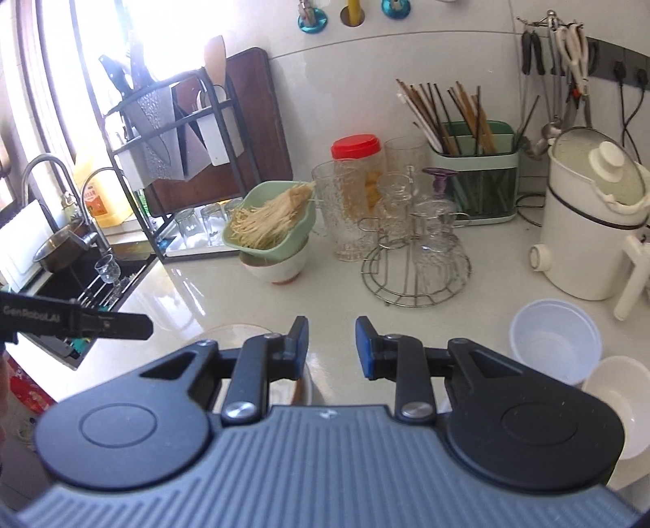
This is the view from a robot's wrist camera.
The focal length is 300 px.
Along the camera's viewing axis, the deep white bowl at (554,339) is 27 cm out.
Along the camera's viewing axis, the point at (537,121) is 42 cm out.
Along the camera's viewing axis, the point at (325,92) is 51 cm out.
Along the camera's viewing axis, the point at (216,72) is 42 cm out.
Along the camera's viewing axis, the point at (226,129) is 43 cm out.
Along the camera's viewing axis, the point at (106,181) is 75 cm out.
